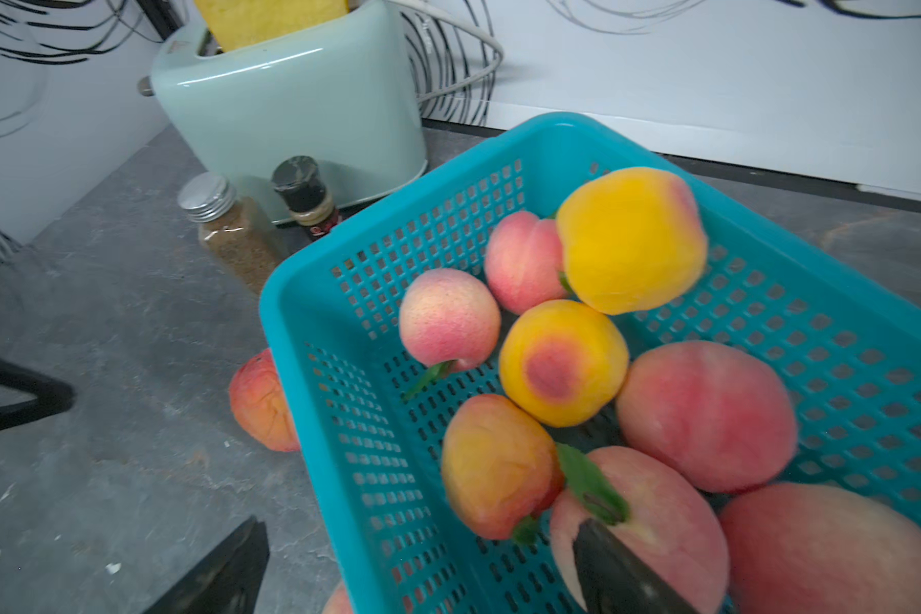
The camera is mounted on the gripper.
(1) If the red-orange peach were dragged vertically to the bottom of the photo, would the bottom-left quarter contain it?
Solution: Yes.
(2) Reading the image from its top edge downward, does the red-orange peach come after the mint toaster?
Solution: Yes.
